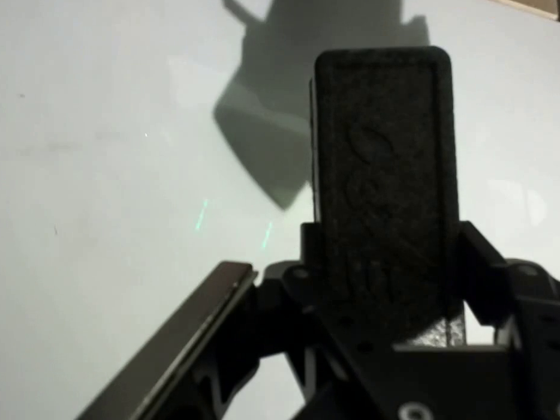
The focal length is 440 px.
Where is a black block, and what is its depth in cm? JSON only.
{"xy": [385, 168], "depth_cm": 15.0}
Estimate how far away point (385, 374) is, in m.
0.08
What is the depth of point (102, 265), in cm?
27.5
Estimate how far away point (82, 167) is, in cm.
30.0
